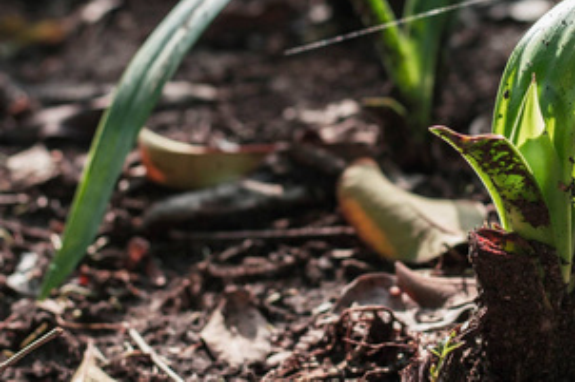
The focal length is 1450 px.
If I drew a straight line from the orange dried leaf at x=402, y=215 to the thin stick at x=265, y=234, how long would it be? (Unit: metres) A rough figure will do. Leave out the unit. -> 0.06
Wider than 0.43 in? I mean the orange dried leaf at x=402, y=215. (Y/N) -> Y
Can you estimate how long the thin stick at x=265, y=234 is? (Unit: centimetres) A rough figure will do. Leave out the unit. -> 7
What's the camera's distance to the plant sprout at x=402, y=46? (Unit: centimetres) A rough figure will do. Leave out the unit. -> 57
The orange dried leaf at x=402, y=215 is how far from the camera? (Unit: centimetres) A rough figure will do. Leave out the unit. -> 54
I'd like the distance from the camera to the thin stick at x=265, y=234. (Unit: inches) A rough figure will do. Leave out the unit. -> 22
